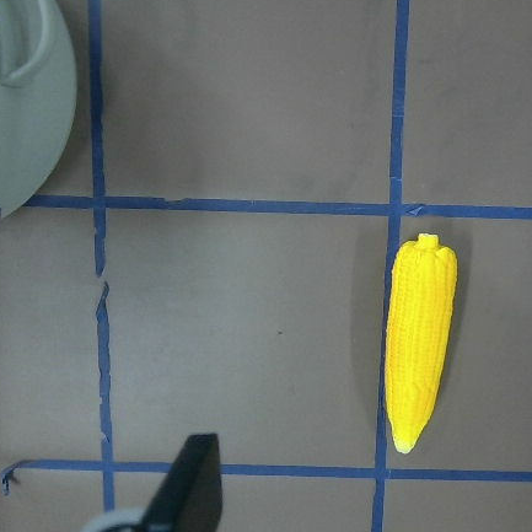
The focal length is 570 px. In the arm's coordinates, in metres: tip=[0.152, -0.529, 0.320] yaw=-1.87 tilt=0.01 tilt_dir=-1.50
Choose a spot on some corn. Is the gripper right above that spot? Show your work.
Corn: at (425, 267)
Spot straight below the gripper: (361, 270)
Gap right in the image ≈ 0.048 m
Gap up in the image ≈ 0.007 m
Image right, in the arm's axes = (cos(yaw), sin(yaw)) = (cos(-1.87), sin(-1.87)) = (-0.295, -0.956)
Image up, in the arm's axes = (-sin(yaw), cos(yaw)) = (0.956, -0.295)
Move = gap right · image right + gap up · image up = 0.048 · (-0.295, -0.956) + 0.007 · (0.956, -0.295) = (-0.007, -0.048) m
Goal = tip + move = (0.152, -0.529) + (-0.007, -0.048) = (0.145, -0.577) m
Distance to move = √((-0.007)² + (-0.048)²) = 0.049 m
Lined up (within 0.02 m)? 0.049 ≥ 0.02, so no
